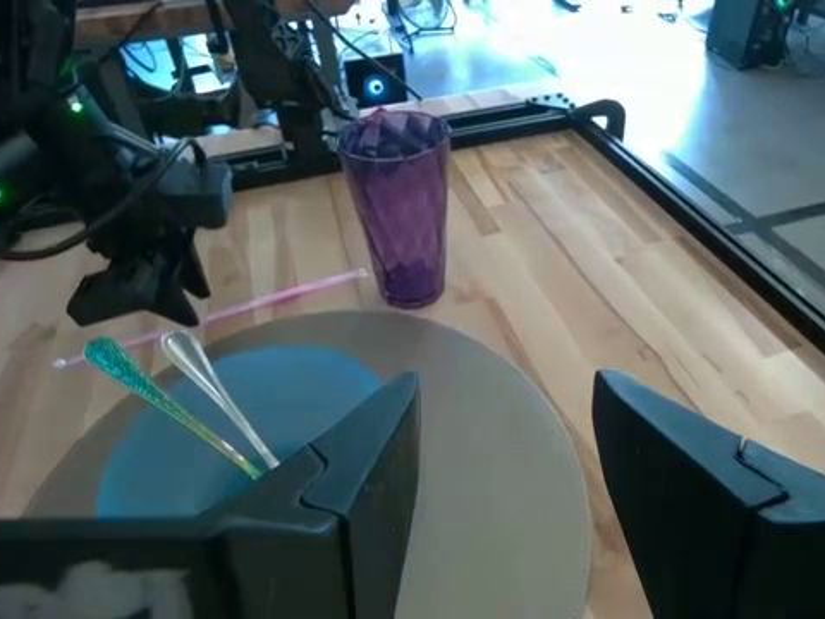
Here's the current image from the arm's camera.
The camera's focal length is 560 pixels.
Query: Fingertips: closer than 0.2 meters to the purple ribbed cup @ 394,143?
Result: No
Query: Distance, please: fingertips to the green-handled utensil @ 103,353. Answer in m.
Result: 0.342
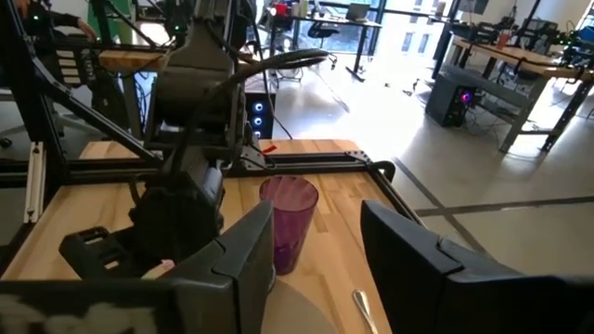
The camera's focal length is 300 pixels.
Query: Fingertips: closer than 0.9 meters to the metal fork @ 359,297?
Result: Yes
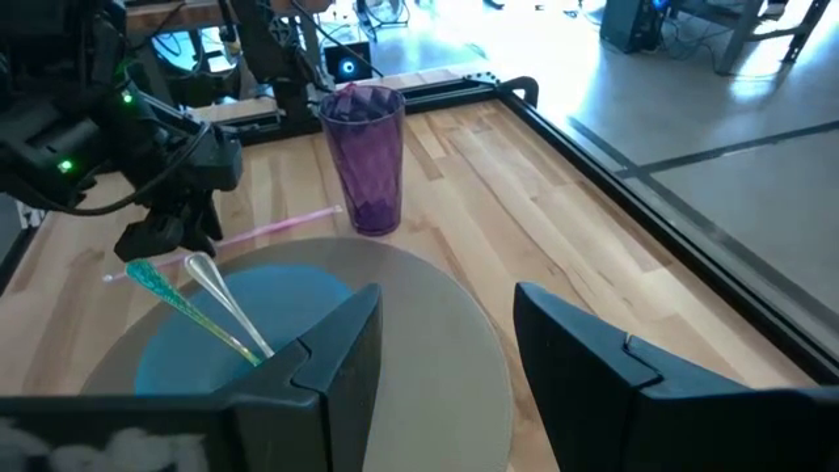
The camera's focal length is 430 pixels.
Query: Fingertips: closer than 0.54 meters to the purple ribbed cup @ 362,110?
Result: Yes
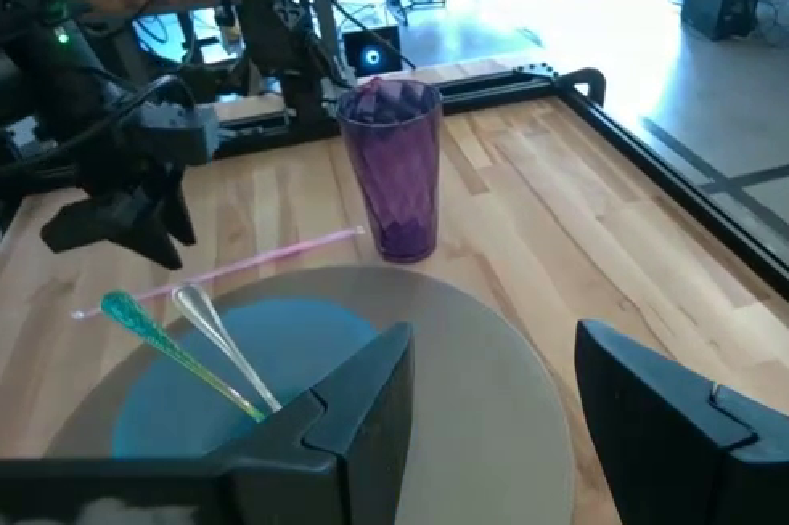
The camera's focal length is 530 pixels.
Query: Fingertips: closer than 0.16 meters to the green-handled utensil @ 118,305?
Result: No
